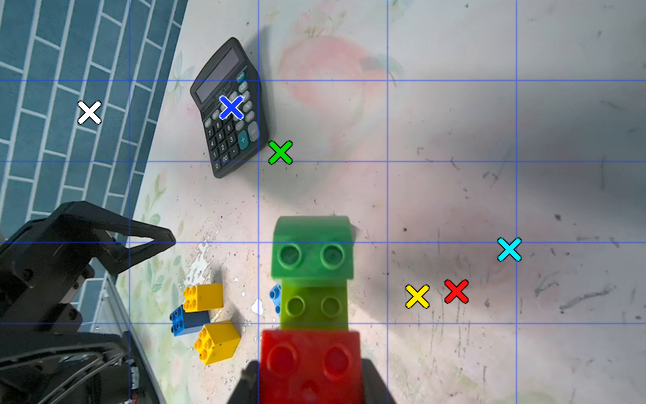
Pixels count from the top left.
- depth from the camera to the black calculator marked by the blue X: 0.388 m.
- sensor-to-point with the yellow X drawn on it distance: 0.224 m.
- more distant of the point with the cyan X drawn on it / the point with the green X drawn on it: The point with the green X drawn on it.
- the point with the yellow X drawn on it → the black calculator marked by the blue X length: 0.330 m.
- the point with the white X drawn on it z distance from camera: 0.578 m.
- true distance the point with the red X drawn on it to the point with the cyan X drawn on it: 0.044 m.
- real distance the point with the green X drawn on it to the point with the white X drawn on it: 0.534 m.
